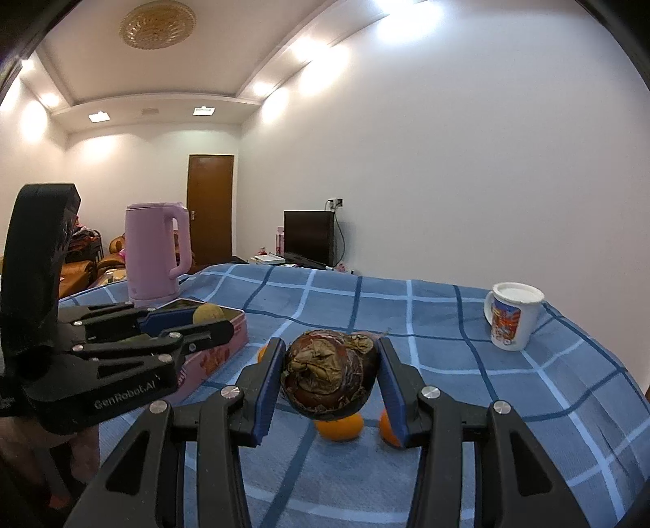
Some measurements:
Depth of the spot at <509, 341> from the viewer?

Measured from the camera, the spot at <509, 341> is 32.3 centimetres away.

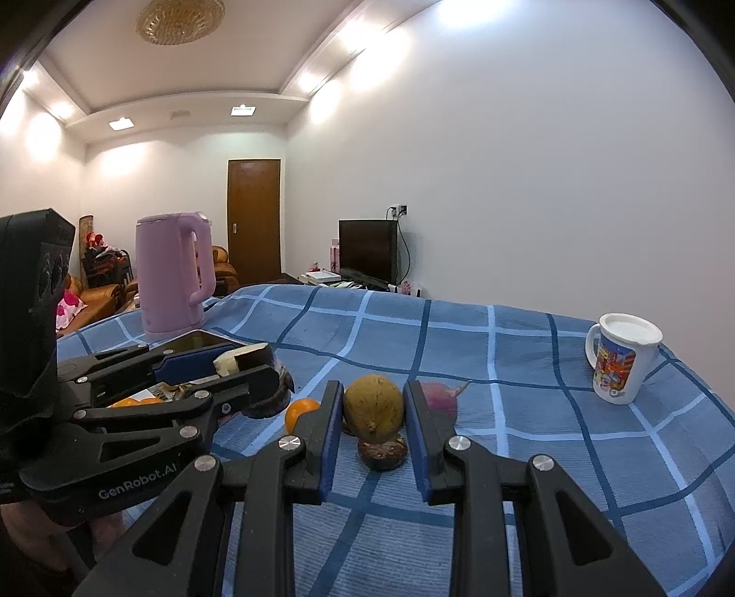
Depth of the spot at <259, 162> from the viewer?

Measured from the camera, the spot at <259, 162> is 375.7 centimetres away.

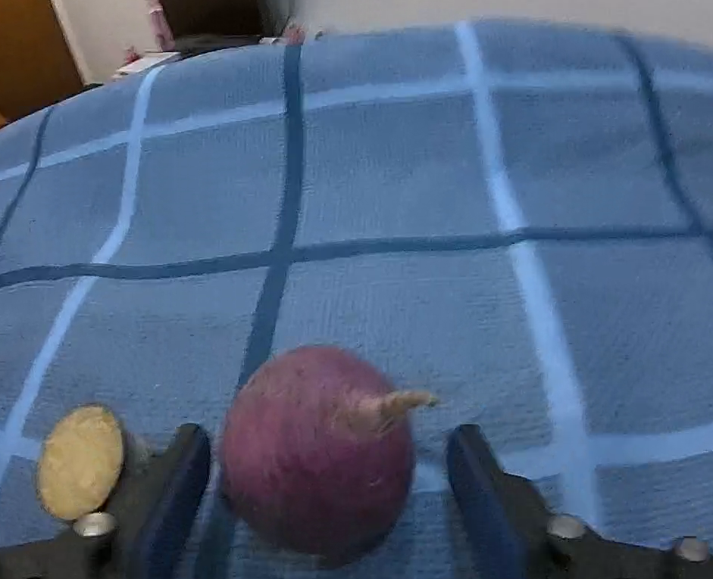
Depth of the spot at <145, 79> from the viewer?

Measured from the camera, the spot at <145, 79> is 27.2 centimetres away.

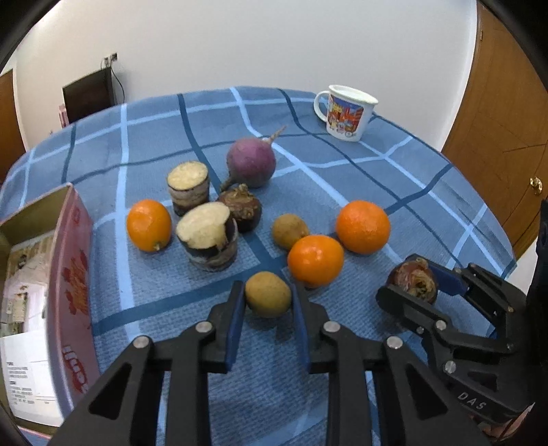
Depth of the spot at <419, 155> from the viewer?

Measured from the camera, the spot at <419, 155> is 29.7 centimetres away.

